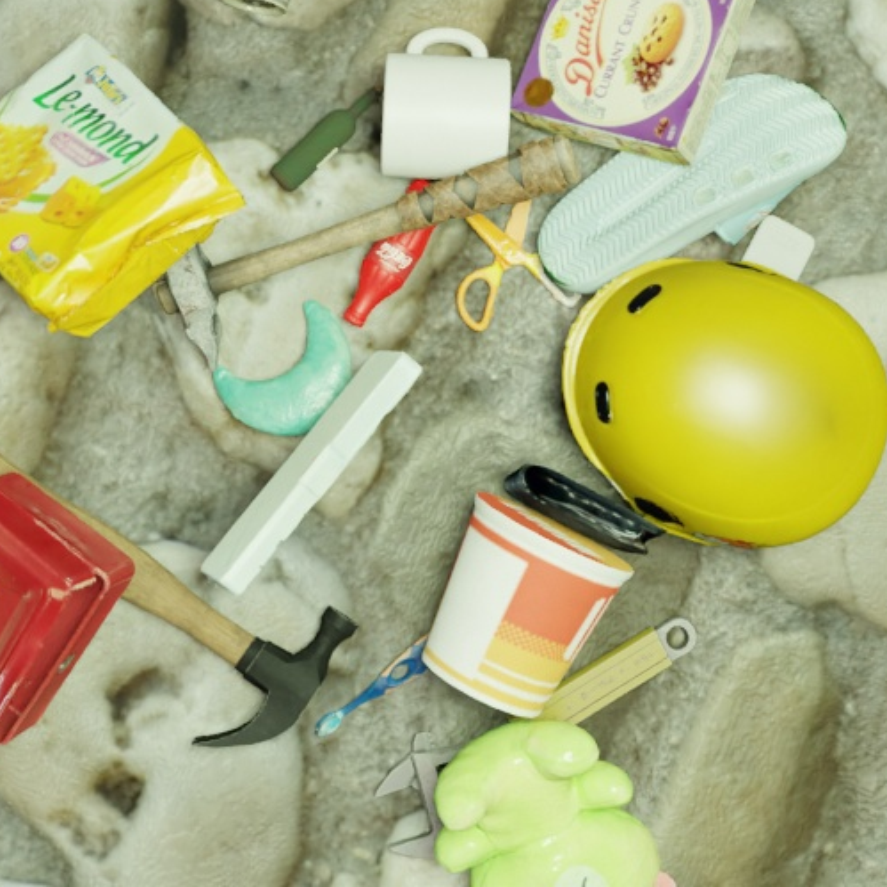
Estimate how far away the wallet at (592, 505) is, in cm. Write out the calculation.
Edges: (509, 473), (647, 542)
True span: about 11.3 cm
Span in the image = sqrt((647 - 509)^2 + (542 - 473)^2) = 154 px
Focal length: about 1630 px
Distance = focal length * true span / span in the image = 1630 * 11.3 / 154 = 119.6 cm
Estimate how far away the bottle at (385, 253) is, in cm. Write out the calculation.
Edges: (430, 184), (344, 320)
True span: about 12.1 cm
Span in the image = sqrt((430 - 344)^2 + (320 - 184)^2) = 161 px
Distance = focal length * true span / span in the image = 1630 * 12.1 / 161 = 122.5 cm
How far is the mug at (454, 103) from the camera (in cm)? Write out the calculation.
Edges: (441, 27), (441, 179)
True span: about 11.3 cm
Span in the image = 179 - 27 = 152 px
Distance = focal length * true span / span in the image = 1630 * 11.3 / 152 = 121.2 cm
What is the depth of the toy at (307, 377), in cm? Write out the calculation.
Edges: (225, 408), (342, 325)
True span: about 10.7 cm
Span in the image = sqrt((342 - 225)^2 + (408 - 325)^2) = 143 px
Distance = focal length * true span / span in the image = 1630 * 10.7 / 143 = 122.0 cm
